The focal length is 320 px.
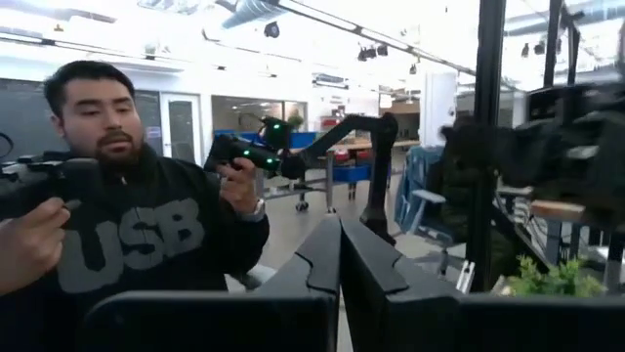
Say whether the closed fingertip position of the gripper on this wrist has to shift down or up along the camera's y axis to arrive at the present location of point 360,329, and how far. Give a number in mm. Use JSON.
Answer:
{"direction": "down", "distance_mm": 19}

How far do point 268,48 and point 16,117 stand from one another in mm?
3365

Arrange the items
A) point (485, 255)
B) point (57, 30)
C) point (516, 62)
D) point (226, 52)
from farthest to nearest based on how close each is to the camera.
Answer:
1. point (226, 52)
2. point (516, 62)
3. point (57, 30)
4. point (485, 255)

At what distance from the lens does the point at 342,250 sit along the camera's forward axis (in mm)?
86

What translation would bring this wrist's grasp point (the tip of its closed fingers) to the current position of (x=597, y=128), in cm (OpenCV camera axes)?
(23.7, -5.7, 16.2)

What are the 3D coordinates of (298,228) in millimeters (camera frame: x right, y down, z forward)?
(-161, 680, 3947)

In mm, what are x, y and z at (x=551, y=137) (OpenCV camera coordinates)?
(222, -33, 290)

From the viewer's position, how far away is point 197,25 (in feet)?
13.882

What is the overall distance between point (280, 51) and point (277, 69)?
0.296m

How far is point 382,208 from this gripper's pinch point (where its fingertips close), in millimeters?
716

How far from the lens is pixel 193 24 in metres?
4.190

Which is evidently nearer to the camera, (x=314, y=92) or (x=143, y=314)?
(x=143, y=314)

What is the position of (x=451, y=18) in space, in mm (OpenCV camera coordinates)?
(1891, -2090, 4238)

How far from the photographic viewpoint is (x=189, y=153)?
16.859ft

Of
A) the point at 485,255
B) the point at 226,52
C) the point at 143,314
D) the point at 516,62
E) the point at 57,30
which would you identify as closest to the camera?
the point at 143,314

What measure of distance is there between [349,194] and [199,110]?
275.6 centimetres

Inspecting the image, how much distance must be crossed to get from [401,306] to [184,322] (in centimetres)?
3.6

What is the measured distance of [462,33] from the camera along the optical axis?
4.422 m

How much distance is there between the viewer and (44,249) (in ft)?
1.283

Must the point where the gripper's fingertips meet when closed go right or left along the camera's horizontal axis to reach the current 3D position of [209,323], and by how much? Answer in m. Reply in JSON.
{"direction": "left", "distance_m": 0.021}

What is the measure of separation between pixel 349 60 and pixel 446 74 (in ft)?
5.231

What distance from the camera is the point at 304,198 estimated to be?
494.5cm

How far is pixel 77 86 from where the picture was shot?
22.75 inches

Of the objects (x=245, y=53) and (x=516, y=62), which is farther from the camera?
(x=245, y=53)

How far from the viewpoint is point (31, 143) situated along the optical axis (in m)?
3.555

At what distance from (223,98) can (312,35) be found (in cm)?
180.1
